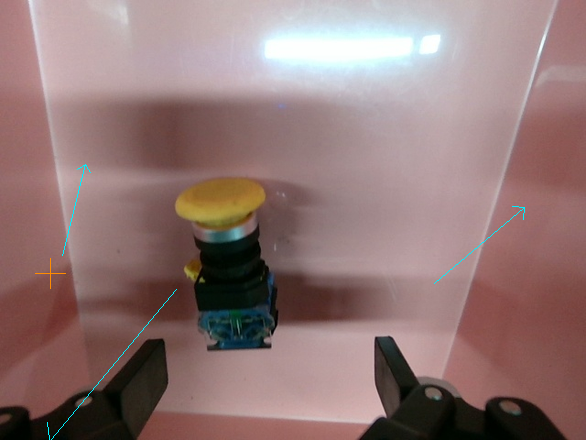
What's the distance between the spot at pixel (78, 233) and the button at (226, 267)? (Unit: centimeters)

about 8.7 cm

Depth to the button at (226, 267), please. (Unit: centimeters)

about 15.9 cm

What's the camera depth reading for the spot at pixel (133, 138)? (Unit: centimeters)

about 16.5 cm

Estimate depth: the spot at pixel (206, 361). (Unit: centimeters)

about 21.4 cm

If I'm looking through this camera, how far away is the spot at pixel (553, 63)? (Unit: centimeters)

about 14.1 cm

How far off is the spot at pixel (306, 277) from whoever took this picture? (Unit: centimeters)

about 19.1 cm

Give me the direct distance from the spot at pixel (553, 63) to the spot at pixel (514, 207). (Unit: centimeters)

about 6.0 cm

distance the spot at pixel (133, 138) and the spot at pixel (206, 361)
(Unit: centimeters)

about 13.5 cm

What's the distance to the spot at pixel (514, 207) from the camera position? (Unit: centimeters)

about 16.0 cm

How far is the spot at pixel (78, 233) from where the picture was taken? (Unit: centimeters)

about 18.3 cm

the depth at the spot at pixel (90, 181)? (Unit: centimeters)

about 17.2 cm

